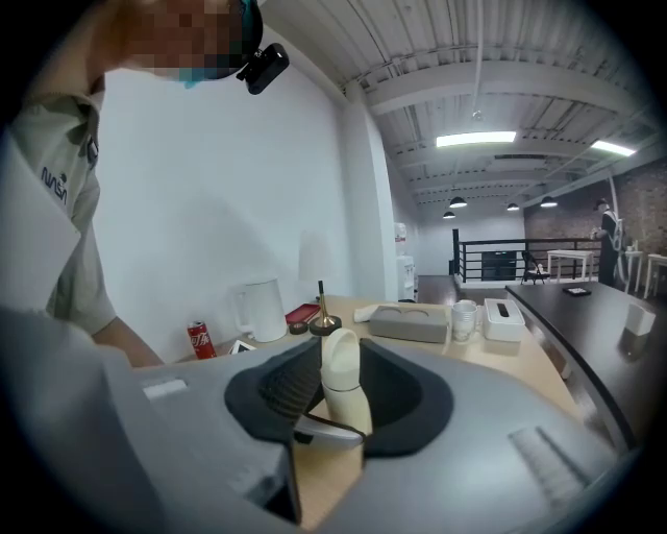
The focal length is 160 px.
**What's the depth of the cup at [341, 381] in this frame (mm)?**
roughly 156 millimetres

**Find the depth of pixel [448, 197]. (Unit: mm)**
roughly 4138 millimetres

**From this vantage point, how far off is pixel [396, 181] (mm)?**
roughly 3167 millimetres

